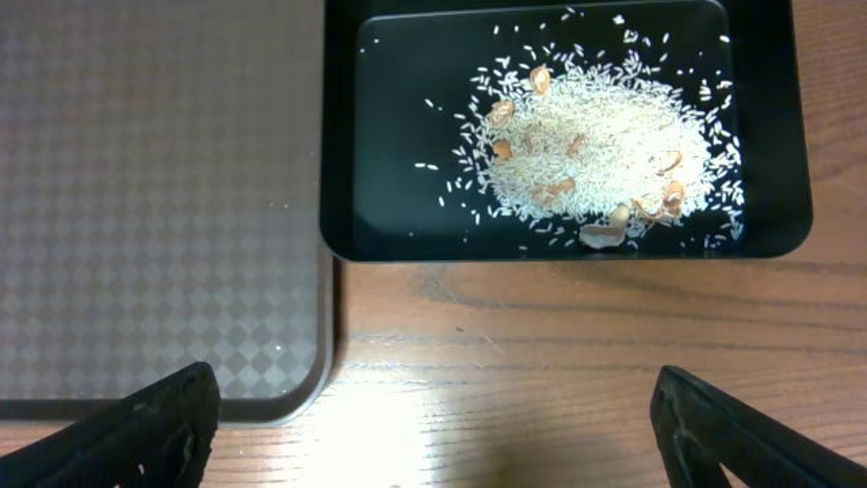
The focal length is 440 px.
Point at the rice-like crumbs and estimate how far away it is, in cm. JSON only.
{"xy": [595, 136], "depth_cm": 28.0}
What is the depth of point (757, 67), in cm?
26.4
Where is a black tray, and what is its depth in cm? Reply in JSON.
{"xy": [393, 204], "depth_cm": 29.4}
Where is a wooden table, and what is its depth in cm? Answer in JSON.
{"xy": [543, 338], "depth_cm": 27.9}
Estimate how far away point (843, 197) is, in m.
0.271
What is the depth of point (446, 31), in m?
0.302
